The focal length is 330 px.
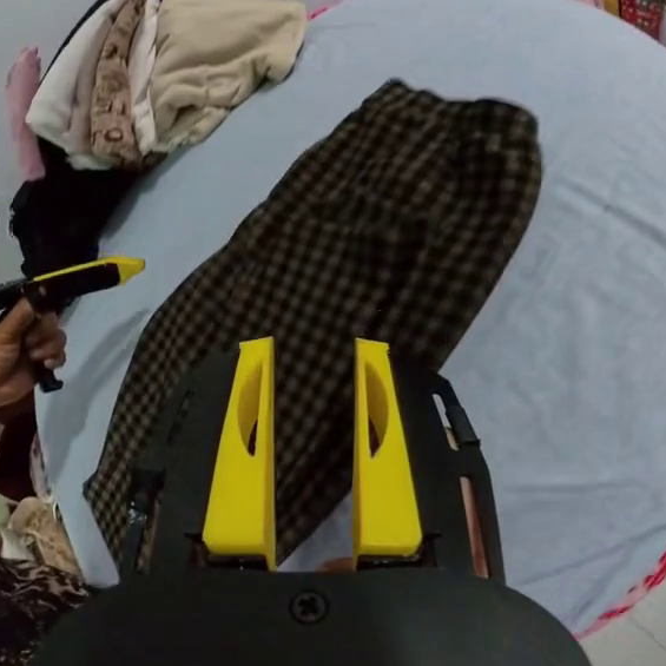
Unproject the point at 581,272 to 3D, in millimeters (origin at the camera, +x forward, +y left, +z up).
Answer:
(202, -184, 47)

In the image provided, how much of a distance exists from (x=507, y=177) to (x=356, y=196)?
131mm

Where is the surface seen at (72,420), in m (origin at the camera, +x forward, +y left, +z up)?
(0.404, 0.410, -0.131)

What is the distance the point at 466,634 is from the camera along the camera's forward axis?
3.6cm

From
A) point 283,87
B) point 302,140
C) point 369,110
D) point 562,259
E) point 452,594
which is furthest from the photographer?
point 283,87

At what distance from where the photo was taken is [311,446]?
0.22 metres

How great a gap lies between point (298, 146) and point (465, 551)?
0.46 meters

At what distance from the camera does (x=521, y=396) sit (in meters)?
0.19

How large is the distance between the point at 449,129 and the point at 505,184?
0.09 meters

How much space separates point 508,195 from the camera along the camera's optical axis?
218mm

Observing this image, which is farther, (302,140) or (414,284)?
(302,140)

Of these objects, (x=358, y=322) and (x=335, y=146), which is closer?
(x=358, y=322)

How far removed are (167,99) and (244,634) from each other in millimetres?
694

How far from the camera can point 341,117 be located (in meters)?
0.39

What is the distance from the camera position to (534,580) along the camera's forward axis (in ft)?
0.47

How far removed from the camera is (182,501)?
6.2 centimetres

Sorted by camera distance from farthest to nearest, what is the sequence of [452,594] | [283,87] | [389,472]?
[283,87], [389,472], [452,594]

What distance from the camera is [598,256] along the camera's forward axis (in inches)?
7.88

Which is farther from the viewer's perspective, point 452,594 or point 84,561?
point 84,561

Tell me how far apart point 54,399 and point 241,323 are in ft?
1.54

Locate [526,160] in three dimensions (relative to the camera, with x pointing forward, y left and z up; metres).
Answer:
(0.215, -0.152, 0.136)

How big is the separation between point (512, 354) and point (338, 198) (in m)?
0.20

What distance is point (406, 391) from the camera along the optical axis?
9.5 centimetres
